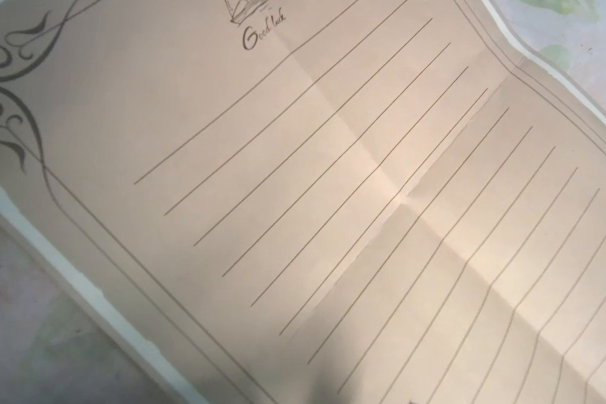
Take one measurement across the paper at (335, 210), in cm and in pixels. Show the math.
Real size: about 18.8 cm
Endpoints: (147, 365), (524, 55)
Size in pixels = sqrt((524 - 147)^2 + (365 - 55)^2) = 488 px
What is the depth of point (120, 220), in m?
0.113
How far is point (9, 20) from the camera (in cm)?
11.0
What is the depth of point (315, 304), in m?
0.129
